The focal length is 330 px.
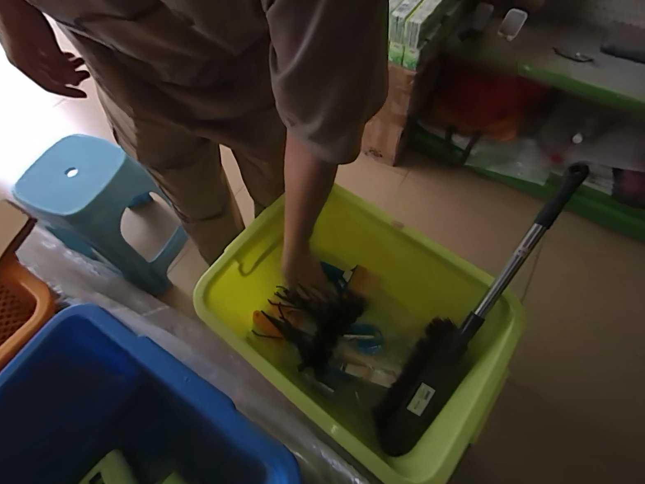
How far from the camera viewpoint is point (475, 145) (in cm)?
135.6

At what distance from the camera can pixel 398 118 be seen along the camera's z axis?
1.278m

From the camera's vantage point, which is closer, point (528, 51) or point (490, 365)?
point (490, 365)

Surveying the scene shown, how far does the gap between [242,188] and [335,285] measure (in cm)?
67.6

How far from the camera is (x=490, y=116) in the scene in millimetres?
1314

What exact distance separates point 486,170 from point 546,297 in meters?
0.888

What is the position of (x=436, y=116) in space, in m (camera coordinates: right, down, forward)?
(0.494, -0.545, 1.415)

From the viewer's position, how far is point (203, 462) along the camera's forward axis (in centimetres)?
35.4

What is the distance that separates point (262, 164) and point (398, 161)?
104.2 centimetres

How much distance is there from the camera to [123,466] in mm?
345

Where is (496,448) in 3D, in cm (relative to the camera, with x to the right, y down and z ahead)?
(70.9, 84.2, 133.3)

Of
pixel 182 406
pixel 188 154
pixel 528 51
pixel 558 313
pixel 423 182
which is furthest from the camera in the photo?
pixel 558 313

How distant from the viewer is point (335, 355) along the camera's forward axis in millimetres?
749

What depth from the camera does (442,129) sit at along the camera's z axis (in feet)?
4.648

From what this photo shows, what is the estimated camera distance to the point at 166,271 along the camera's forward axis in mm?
1235

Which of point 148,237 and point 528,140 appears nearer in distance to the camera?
point 528,140

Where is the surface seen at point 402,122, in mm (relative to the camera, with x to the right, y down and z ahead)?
(313, -469, 1280)

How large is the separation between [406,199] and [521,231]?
1.621 ft

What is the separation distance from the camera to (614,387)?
1513 mm

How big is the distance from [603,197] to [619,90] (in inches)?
17.57

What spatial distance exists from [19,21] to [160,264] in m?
0.907

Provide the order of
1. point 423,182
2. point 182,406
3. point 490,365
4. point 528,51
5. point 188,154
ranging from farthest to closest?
point 423,182 > point 528,51 > point 188,154 > point 490,365 > point 182,406

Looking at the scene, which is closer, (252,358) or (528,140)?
(252,358)
